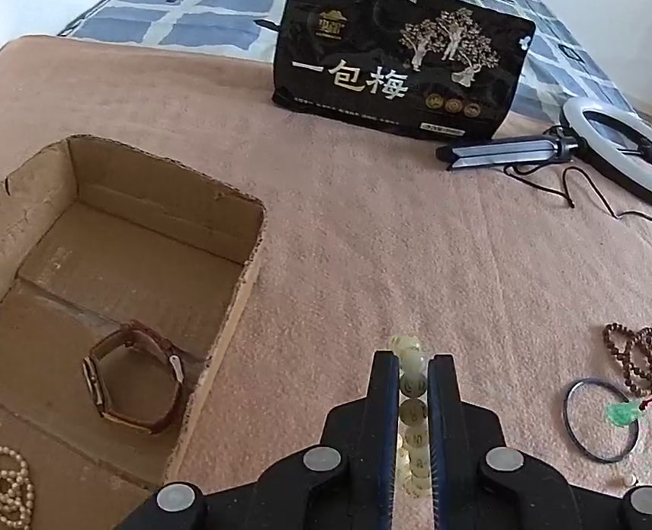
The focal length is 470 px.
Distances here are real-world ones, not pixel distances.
> Let me check the distance from the spot at x=293, y=348 to the spot at x=248, y=382.
About 1.5 inches, straight-line.
> Roughly how much farther back than the brown watch at x=138, y=381 is the spot at x=650, y=331?
About 3.5 inches.
> Checking: how far is the spot at x=608, y=32 from my camera right now?
Estimated at 55.1 inches.
> Based on this photo, what's the distance between the pink blanket at x=409, y=240 and the spot at x=208, y=292?
That's roughly 6.5 inches.
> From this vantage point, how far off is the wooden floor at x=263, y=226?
This image doesn't seem to have a wooden floor in it.
